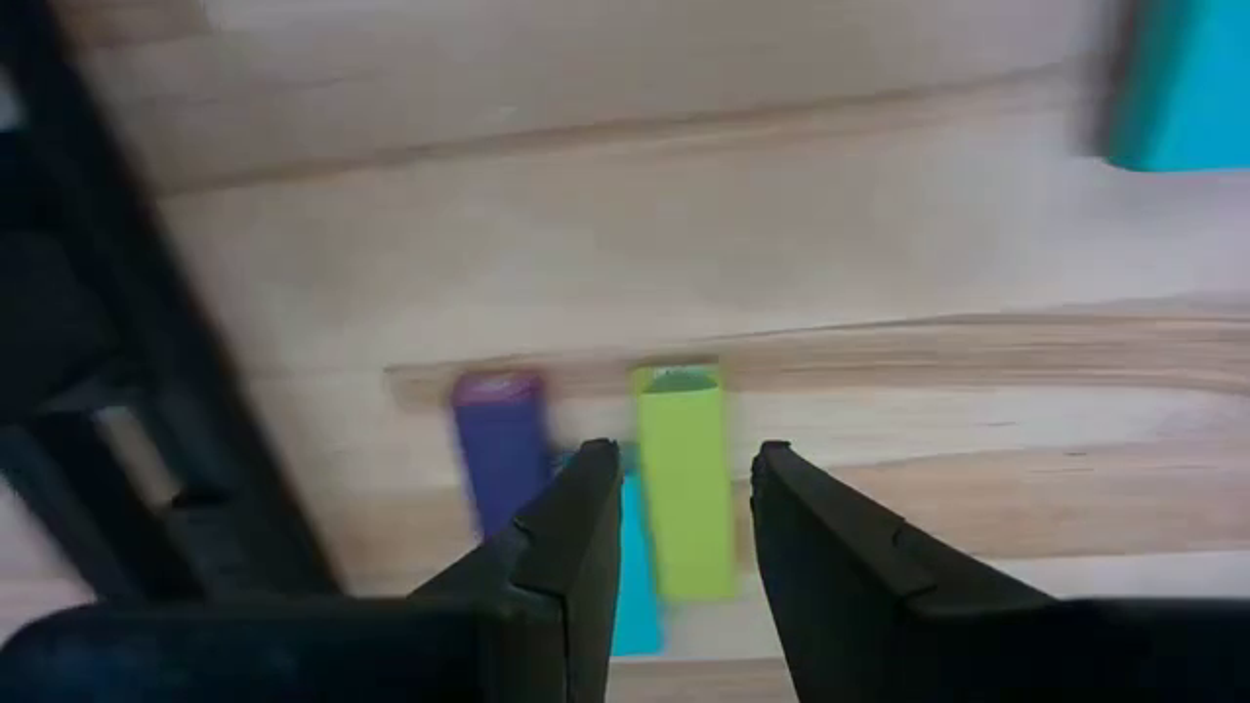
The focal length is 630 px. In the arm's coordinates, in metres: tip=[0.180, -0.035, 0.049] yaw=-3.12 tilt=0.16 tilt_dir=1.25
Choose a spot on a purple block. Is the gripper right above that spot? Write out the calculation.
Purple block: pixel (497, 399)
Spot straight below the gripper: (682, 313)
Error right in the picture ~ -0.049 m
Error up in the picture ~ -0.021 m
Picture right, in the arm's axes = (cos(yaw), sin(yaw)) = (cos(-3.12), sin(-3.12)) = (-1.000, -0.022)
Picture up, in the arm's axes = (-sin(yaw), cos(yaw)) = (0.022, -1.000)
Move = error right * picture right + error up * picture up = -0.049 * (-1.000, -0.022) + (-0.021) * (0.022, -1.000) = (0.049, 0.022) m
Target = tip + move = (0.180, -0.035) + (0.049, 0.022) = (0.229, -0.013) m
Distance to move = sqrt(0.049**2 + 0.022**2) = 0.054 m
Lined up (within 0.02 m)? 0.054 >= 0.02, so no
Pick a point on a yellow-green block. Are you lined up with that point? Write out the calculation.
Yellow-green block: pixel (678, 391)
Spot straight below the gripper: (682, 313)
Error right in the picture ~ -0.001 m
Error up in the picture ~ -0.021 m
Picture right, in the arm's axes = (cos(yaw), sin(yaw)) = (cos(-3.12), sin(-3.12)) = (-1.000, -0.022)
Picture up, in the arm's axes = (-sin(yaw), cos(yaw)) = (0.022, -1.000)
Move = error right * picture right + error up * picture up = -0.001 * (-1.000, -0.022) + (-0.021) * (0.022, -1.000) = (0.001, 0.021) m
Target = tip + move = (0.180, -0.035) + (0.001, 0.021) = (0.181, -0.014) m
Distance to move = sqrt(0.001**2 + 0.021**2) = 0.021 m
Lined up (within 0.02 m)? 0.021 >= 0.02, so no
